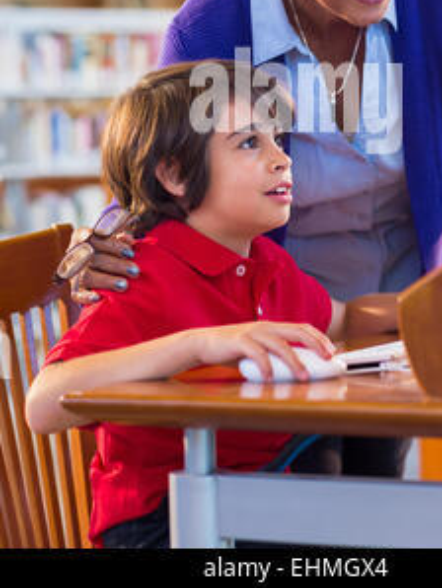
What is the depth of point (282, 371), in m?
1.986
